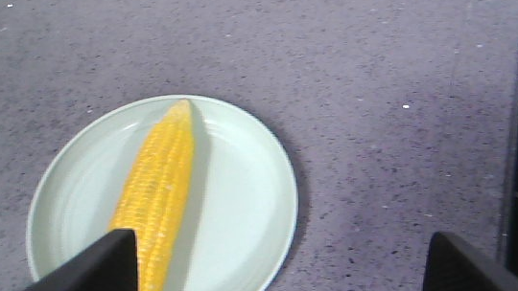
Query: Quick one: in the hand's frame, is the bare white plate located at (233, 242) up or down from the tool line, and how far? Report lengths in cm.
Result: Down by 12.6 cm
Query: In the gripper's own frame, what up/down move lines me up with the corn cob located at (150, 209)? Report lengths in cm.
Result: Down by 8.6 cm
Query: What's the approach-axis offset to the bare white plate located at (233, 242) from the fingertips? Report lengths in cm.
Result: 20.7 cm
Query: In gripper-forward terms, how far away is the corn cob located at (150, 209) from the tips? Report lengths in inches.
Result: 7.4 in
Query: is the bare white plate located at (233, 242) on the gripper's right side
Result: No
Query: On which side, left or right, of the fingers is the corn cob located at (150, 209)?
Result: Left
